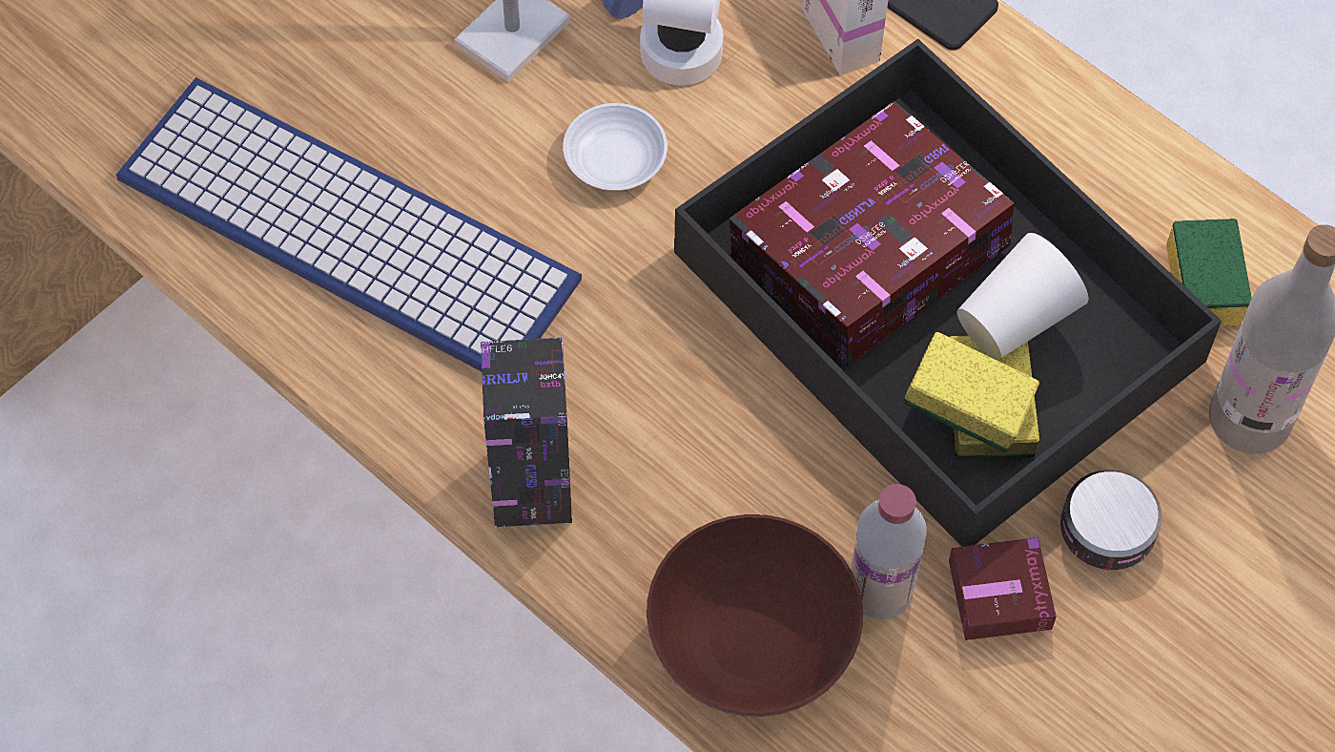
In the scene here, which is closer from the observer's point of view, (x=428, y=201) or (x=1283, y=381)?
(x=1283, y=381)

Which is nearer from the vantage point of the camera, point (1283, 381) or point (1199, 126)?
point (1283, 381)

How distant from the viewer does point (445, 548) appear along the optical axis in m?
3.293

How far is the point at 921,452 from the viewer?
2306mm

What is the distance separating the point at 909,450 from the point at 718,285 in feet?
0.845

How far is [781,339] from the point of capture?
240.1 cm

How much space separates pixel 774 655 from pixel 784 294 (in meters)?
0.344

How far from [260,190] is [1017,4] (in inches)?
60.13

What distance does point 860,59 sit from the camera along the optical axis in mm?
2580

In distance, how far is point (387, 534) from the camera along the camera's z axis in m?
3.301

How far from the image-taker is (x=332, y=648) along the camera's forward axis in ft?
10.586

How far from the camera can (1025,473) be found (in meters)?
2.297

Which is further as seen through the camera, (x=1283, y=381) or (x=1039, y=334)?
(x=1039, y=334)

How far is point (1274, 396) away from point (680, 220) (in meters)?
0.552

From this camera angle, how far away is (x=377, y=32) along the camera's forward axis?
2.609 m

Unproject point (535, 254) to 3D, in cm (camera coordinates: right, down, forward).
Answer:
(-12.2, -11.3, 247.1)

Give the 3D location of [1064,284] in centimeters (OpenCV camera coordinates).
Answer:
(35.1, -8.0, 235.5)
